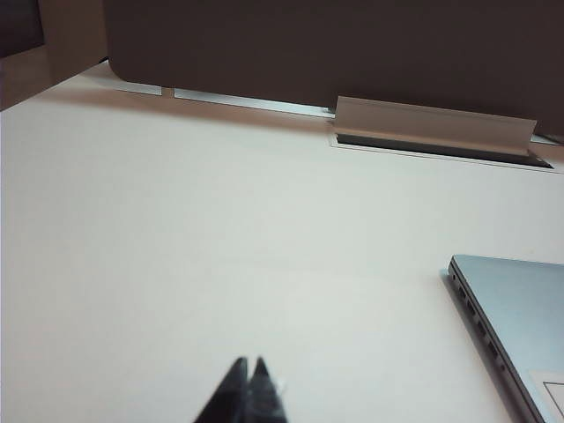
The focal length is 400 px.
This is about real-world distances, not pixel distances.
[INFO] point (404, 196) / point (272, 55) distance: 0.374 m
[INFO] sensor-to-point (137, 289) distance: 0.324 m
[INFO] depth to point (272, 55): 0.723 m
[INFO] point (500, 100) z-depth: 0.745 m
